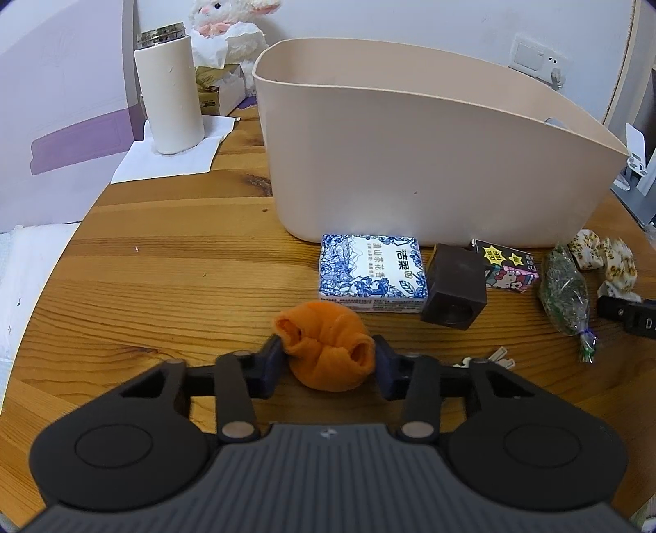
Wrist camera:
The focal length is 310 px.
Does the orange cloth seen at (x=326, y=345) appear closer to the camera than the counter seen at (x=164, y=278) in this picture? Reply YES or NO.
YES
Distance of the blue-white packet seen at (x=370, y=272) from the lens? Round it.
18 cm
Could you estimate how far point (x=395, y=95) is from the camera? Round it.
12 cm
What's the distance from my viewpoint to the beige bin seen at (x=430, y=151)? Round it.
15 cm
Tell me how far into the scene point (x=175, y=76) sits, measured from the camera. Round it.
24 cm
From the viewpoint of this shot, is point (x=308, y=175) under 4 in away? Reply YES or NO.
NO
